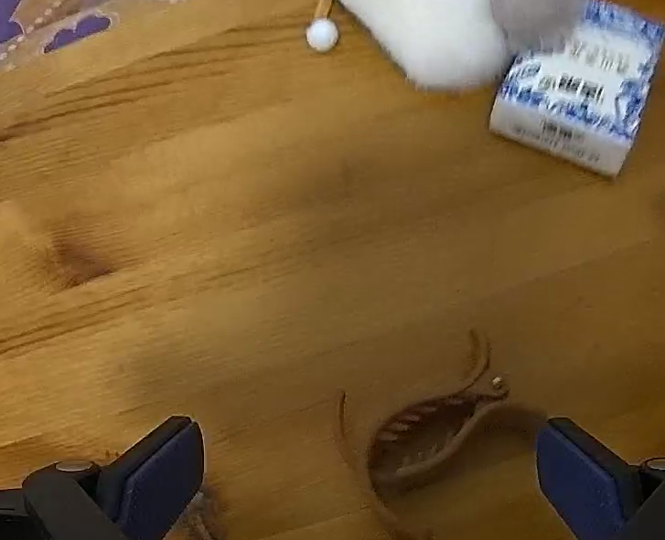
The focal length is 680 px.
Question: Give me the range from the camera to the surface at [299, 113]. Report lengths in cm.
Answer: 24.2 centimeters

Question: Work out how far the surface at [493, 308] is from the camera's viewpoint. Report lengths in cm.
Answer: 20.0 centimeters

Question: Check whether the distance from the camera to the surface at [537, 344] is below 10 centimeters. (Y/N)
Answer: N

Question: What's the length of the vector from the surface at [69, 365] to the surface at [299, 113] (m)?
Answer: 0.118 meters

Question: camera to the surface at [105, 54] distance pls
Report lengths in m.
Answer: 0.272 meters

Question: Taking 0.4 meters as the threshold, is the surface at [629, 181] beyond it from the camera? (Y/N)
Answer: N

